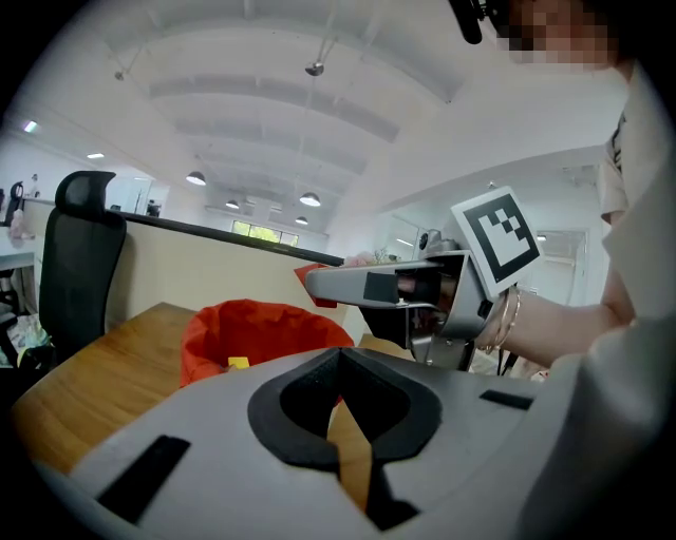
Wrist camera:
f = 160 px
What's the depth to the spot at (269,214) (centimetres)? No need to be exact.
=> Around 546 cm
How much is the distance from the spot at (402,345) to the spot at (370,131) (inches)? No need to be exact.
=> Around 144 in
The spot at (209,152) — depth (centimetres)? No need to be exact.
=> Around 306 cm
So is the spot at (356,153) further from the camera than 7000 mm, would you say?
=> No
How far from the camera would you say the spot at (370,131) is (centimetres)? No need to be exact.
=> Around 248 cm
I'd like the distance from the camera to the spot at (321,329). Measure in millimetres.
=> Around 220 mm
